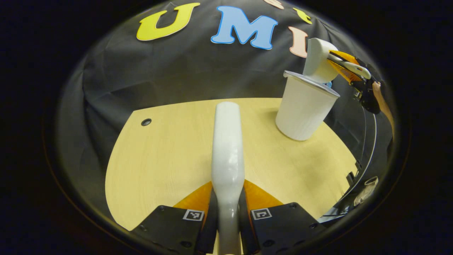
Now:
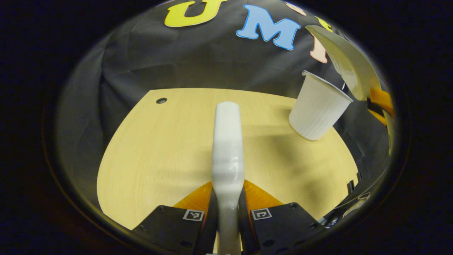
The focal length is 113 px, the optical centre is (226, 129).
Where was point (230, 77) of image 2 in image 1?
[210, 86]
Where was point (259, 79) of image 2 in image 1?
[240, 84]
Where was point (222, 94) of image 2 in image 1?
[205, 105]
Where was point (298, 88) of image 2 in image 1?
[281, 89]
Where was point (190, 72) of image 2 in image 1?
[170, 87]
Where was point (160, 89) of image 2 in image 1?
[143, 109]
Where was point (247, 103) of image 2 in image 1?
hidden
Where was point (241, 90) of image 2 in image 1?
[224, 97]
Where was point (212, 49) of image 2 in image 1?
[188, 60]
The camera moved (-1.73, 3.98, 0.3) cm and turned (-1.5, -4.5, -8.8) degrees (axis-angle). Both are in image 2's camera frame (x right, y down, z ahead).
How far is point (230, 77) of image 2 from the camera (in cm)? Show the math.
Match in image 1: (210, 86)
Lens distortion: too large to triangulate
Estimated depth ≈ 54.7 cm
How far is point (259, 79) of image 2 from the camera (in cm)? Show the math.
Match in image 1: (240, 84)
Lens distortion: too large to triangulate
Estimated depth ≈ 56.4 cm
